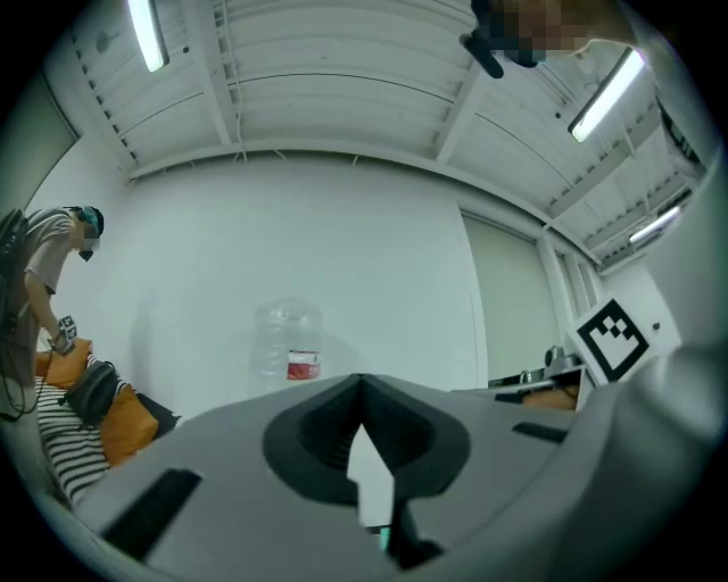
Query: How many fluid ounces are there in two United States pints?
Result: There are 32 United States fluid ounces in two United States pints.
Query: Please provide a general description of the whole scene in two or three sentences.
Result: The photograph shows a wide, fisheye view of an indoor room with pale walls, exposed ceiling beams and tube-shaped lights. A person stands at the left beside orange and dark cushions and a striped fabric, while a large clear container with a red and white label is near the centre. Part of the gripper occupies the foreground, and a black-and-white patterned marker is visible at the right.
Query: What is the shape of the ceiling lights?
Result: The ceiling lights are long and narrow, resembling straight tubes or bars.
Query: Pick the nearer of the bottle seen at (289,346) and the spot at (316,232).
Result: the bottle seen at (289,346)
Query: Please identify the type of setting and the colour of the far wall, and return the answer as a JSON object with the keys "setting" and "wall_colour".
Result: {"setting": "indoor room", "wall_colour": "white"}
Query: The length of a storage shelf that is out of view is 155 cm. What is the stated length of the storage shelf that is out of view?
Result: 155 cm
